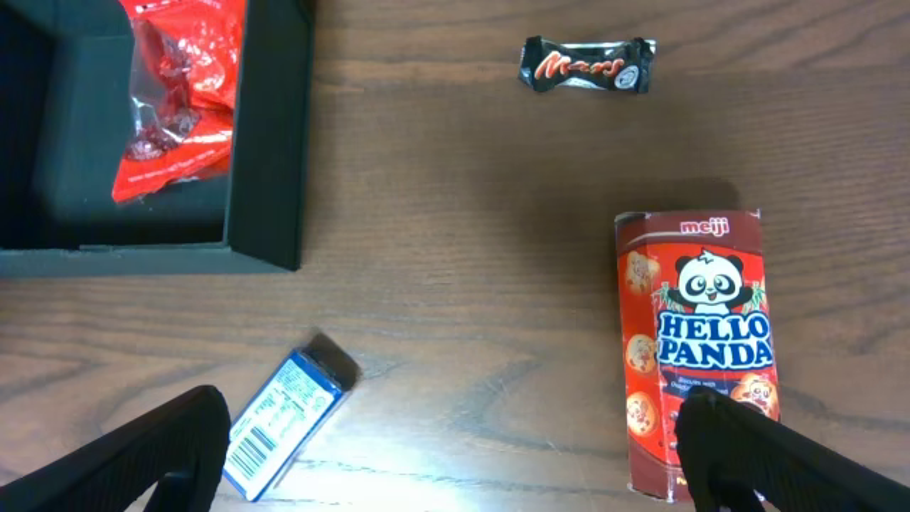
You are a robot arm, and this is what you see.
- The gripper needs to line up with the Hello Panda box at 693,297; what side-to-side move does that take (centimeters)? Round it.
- Right by 12 cm.
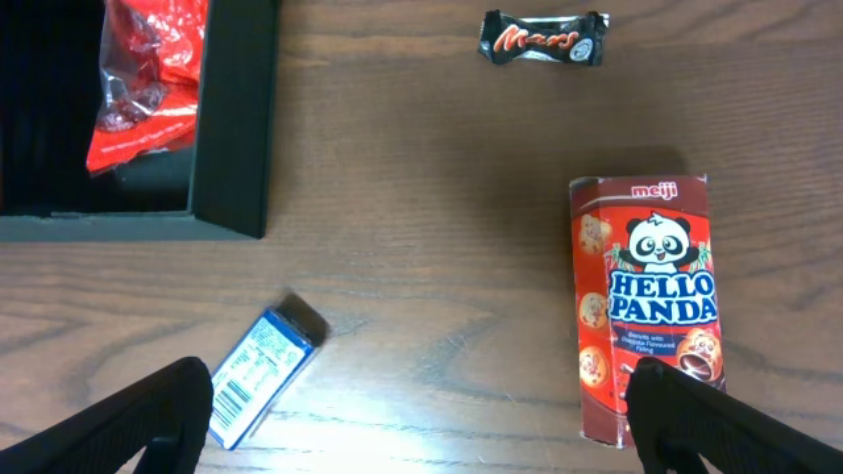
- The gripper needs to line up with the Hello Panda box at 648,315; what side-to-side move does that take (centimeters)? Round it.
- Right by 12 cm.
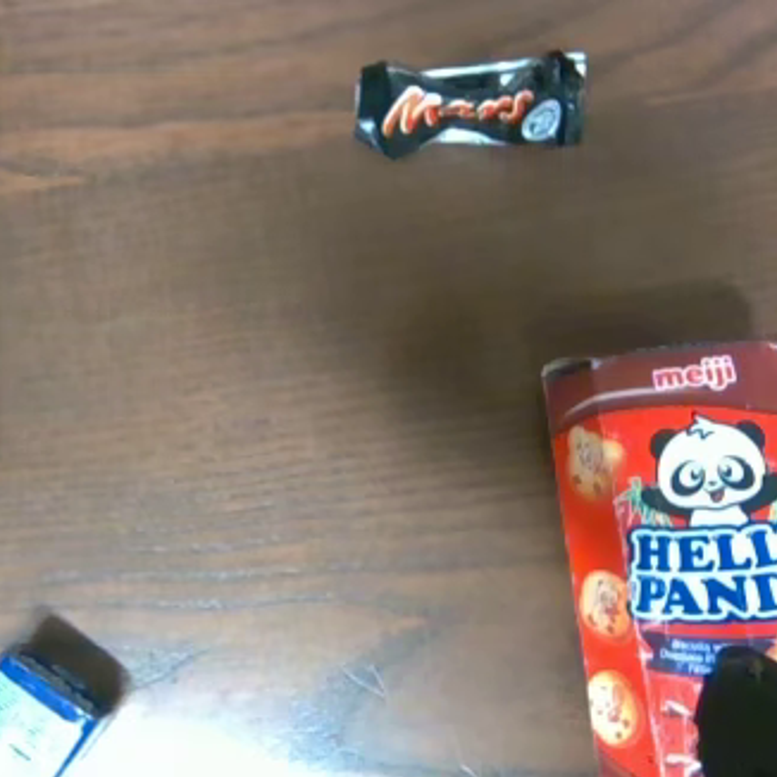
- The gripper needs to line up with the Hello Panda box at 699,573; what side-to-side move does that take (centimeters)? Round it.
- Right by 11 cm.
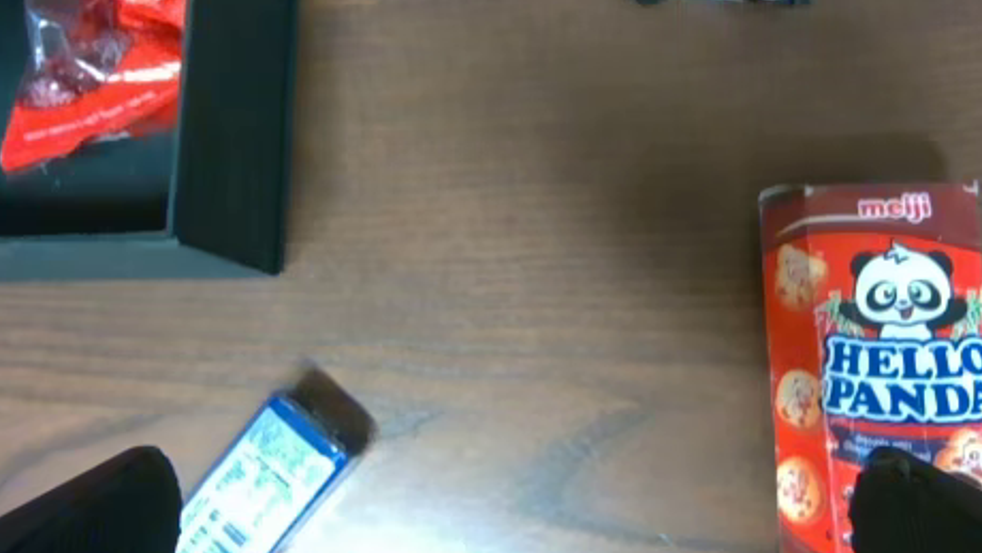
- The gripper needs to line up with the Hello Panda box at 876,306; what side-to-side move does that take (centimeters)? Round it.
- Right by 12 cm.
